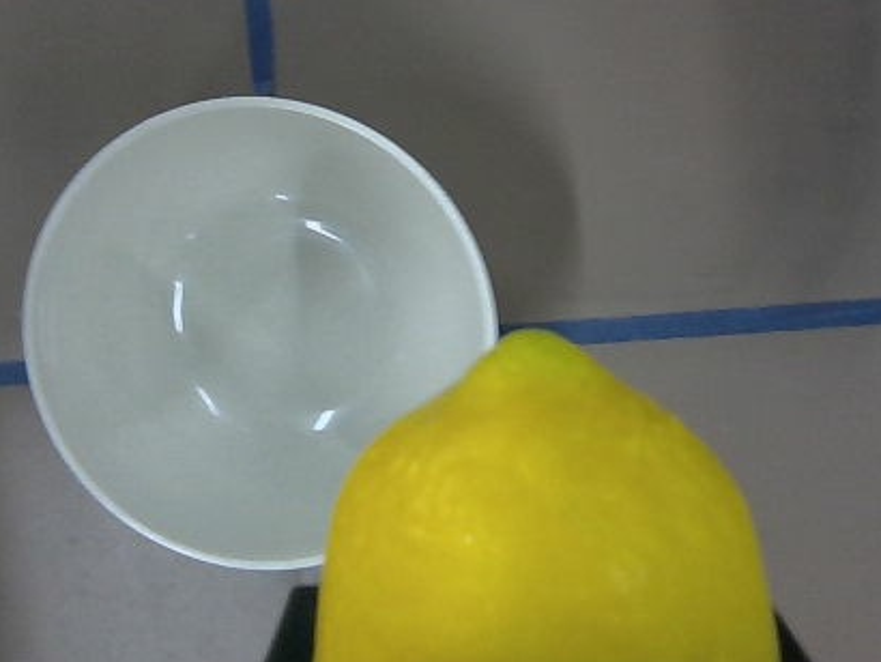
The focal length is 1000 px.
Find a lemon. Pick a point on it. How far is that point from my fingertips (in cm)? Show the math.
Where the fingertips would meet: at (520, 632), depth ≈ 16.0 cm
Lemon: at (544, 600), depth ≈ 10.7 cm
Ahead = object depth - fingertip depth = 10.7 - 16.0 = -5.3 cm
Right of the fingertips ≈ -0.1 cm
Down from the fingertips ≈ -2.2 cm
Total distance = √(ahead² + right² + down²) = √((-5.3)² + (-0.1)² + (-2.2)²) = 5.7 cm
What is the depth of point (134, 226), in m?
0.35
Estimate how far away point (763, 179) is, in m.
0.37
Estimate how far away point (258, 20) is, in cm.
37.6
